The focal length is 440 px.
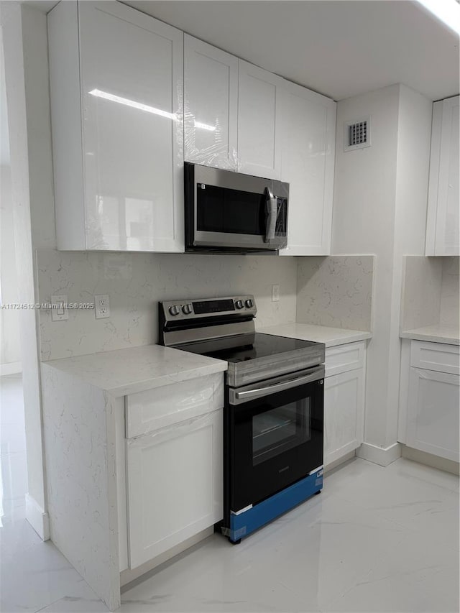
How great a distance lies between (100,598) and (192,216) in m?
1.66

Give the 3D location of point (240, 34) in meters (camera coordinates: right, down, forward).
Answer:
(0.05, -1.29, 2.08)

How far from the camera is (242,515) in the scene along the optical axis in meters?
2.07

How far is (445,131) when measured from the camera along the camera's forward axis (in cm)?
287

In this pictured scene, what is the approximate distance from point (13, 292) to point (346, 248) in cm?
389

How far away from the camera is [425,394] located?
280 cm

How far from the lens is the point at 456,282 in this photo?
124 inches

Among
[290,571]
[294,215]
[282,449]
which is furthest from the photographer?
[294,215]

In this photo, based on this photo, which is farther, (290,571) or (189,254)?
(189,254)

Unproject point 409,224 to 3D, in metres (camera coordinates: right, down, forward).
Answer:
(1.17, -0.54, 2.86)

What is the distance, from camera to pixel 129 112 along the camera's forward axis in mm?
1874

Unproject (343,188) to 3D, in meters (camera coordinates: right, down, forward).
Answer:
(0.77, -0.81, 2.98)

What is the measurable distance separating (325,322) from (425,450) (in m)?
1.05

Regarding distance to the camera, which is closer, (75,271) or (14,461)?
(75,271)

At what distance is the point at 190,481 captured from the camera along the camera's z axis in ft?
6.31

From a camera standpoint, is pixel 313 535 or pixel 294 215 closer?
pixel 313 535

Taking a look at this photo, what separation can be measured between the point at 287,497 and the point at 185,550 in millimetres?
590

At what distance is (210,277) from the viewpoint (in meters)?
2.68

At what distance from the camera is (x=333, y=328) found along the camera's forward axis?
3.04 m

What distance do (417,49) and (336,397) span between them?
1.95 m

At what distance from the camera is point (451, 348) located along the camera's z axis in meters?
2.65

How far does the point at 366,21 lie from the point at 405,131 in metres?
0.94

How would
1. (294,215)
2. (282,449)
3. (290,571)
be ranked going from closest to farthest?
(290,571), (282,449), (294,215)
